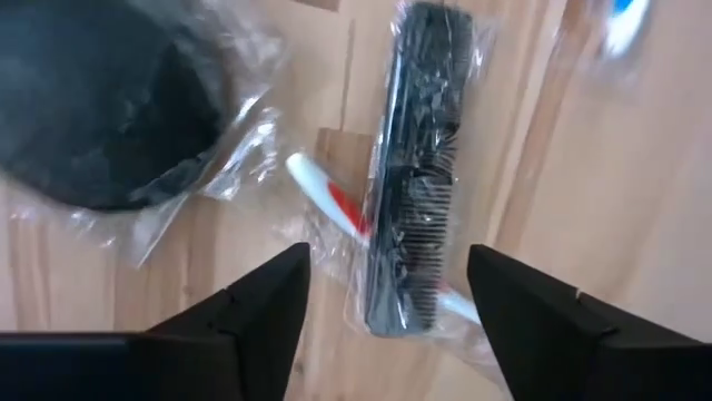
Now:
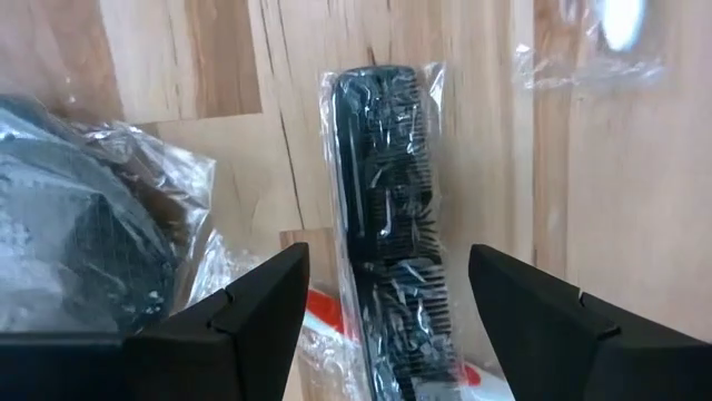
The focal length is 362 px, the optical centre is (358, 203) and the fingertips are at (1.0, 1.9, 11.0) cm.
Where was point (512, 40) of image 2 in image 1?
[546, 20]
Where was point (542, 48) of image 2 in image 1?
[562, 36]
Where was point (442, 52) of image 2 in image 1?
[495, 12]
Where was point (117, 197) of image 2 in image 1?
[200, 43]
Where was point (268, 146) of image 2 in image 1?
[334, 46]
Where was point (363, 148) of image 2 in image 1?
[416, 74]
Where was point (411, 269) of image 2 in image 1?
[427, 184]
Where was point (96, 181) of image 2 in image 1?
[186, 22]
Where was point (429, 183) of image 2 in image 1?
[459, 117]
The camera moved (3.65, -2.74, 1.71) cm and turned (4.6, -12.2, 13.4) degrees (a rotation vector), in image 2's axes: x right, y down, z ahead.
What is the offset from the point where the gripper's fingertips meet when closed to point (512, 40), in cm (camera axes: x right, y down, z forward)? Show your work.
Match in image 1: (546, 20)
Lens distortion: small
With the camera's turn undone = (546, 20) rotated by (-4.6, 12.2, -13.4) degrees = (593, -17)
Disparity in x = 593 - 512 = 81 px
Pixels from centre = 593 - 358 = 235 px
Depth = (focal length × move right - pixels from centre × move ahead) / disparity = (362 × 3.65 - 235 × 1.71) / 81 = (1321.3 - 401.85) / 81 = 919.45 / 81 = 11.4 cm
Right of the camera = (x - centre x) × depth / focal length = (512 - 358) × 11.4 / 362 = 4.8 cm
Down from the camera = (y - centre y) × depth / focal length = (40 - 203) × 11.4 / 362 = -5.1 cm
From the fingertips = (right, down, depth) - fingertips = (4.8, -5.1, 11.4) - (1.0, 1.9, 11.0) = (3.8, -7.0, 0.4) cm
Would the fingertips close on that exact spot? no
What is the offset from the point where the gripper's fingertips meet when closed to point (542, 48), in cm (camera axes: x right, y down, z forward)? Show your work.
Match in image 1: (562, 36)
Lens distortion: small
With the camera's turn undone = (562, 36) rotated by (-4.6, 12.2, -13.4) degrees = (618, -7)
Disparity in x = 618 - 542 = 76 px
Pixels from centre = 618 - 358 = 260 px
Depth = (focal length × move right - pixels from centre × move ahead) / disparity = (362 × 3.65 - 260 × 1.71) / 76 = (1321.3 - 444.6) / 76 = 876.7 / 76 = 11.5 cm
Right of the camera = (x - centre x) × depth / focal length = (542 - 358) × 11.5 / 362 = 5.8 cm
Down from the camera = (y - centre y) × depth / focal length = (48 - 203) × 11.5 / 362 = -4.9 cm
From the fingertips = (right, down, depth) - fingertips = (5.8, -4.9, 11.5) - (1.0, 1.9, 11.0) = (4.8, -6.8, 0.5) cm
Would the fingertips close on that exact spot? no
